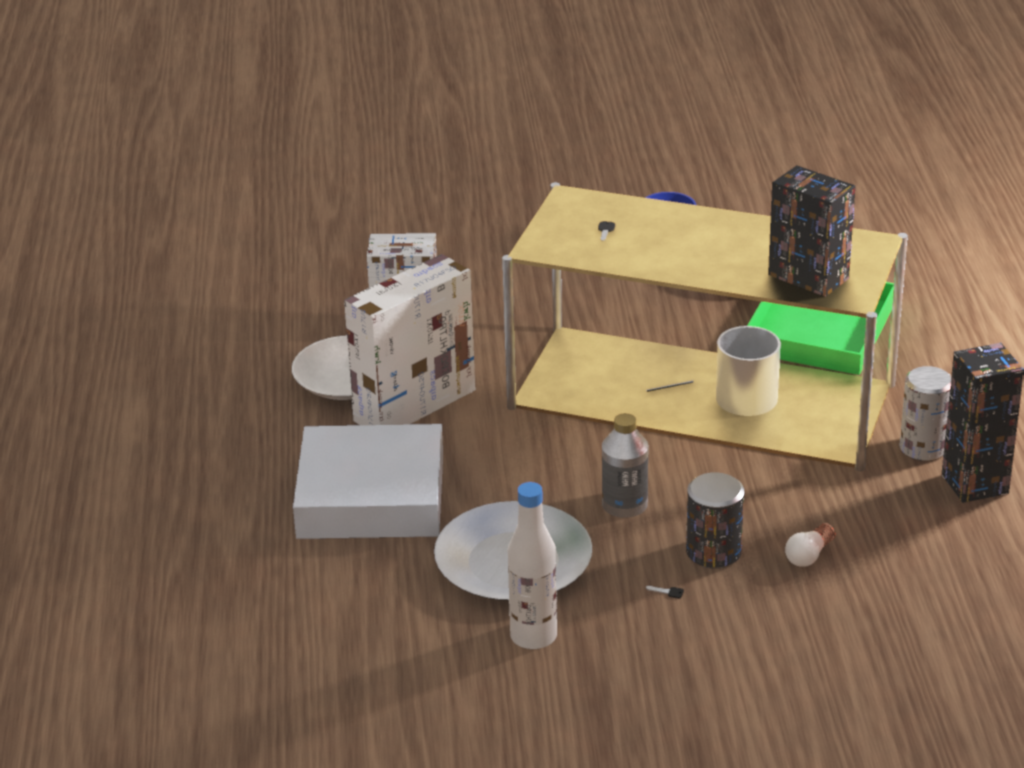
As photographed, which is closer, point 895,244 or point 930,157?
point 895,244

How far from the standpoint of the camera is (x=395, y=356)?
3222mm

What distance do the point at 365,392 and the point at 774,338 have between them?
59.7 centimetres

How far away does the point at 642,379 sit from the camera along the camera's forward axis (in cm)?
337.3

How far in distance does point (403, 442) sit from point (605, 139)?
103.5 centimetres

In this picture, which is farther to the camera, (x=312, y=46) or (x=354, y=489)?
(x=312, y=46)

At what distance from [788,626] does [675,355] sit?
0.633 meters

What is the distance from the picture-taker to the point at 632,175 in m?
3.903

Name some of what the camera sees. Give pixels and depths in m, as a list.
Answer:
- mug (747,370): 3.245 m
- bottle (532,574): 2.819 m

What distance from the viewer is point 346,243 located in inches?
147.12

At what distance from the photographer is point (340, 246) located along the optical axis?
3.729 m

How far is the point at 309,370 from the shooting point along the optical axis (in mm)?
3405

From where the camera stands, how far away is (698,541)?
2991 mm

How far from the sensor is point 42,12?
14.807 ft

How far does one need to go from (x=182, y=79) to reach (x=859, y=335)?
147.8 cm

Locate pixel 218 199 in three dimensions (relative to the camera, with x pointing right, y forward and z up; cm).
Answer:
(-50.1, 386.9, 31.5)

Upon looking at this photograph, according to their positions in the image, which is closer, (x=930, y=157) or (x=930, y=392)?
(x=930, y=392)

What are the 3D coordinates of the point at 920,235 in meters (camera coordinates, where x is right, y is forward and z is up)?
(0.669, 3.712, 0.243)
